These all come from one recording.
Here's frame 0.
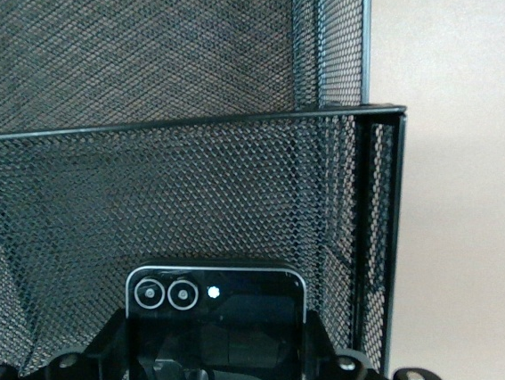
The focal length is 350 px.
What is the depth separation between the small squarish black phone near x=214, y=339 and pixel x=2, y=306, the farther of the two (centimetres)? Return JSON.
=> {"answer_cm": 11.2}
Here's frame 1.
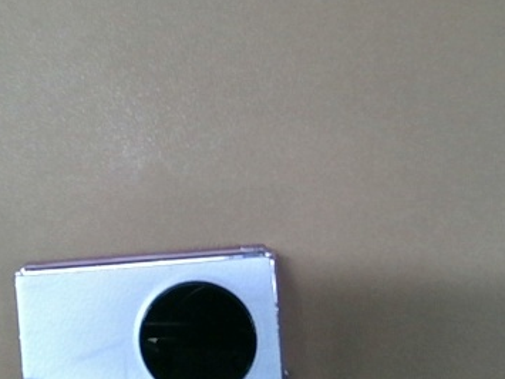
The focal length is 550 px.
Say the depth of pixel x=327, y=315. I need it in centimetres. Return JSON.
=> {"answer_cm": 16.6}
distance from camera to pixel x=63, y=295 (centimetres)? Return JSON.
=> {"answer_cm": 14.7}
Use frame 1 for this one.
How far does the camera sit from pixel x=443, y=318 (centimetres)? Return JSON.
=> {"answer_cm": 16.5}
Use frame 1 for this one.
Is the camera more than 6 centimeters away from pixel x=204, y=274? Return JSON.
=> {"answer": true}
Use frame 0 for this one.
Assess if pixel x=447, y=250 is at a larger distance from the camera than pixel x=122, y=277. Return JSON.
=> {"answer": true}
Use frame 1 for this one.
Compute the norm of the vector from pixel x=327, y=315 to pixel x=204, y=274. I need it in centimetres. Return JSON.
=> {"answer_cm": 4.2}
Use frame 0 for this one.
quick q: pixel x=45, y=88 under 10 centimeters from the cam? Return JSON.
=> {"answer": false}
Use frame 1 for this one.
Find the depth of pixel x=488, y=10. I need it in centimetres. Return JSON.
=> {"answer_cm": 16.9}
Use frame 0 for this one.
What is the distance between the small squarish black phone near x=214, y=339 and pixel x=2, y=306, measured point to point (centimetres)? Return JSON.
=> {"answer_cm": 20.8}
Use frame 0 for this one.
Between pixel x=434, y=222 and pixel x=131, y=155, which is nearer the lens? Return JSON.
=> {"answer": "pixel x=131, y=155"}
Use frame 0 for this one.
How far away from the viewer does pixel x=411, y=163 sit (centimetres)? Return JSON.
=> {"answer_cm": 29.7}
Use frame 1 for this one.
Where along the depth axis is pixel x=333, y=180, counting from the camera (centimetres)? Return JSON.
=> {"answer_cm": 16.8}
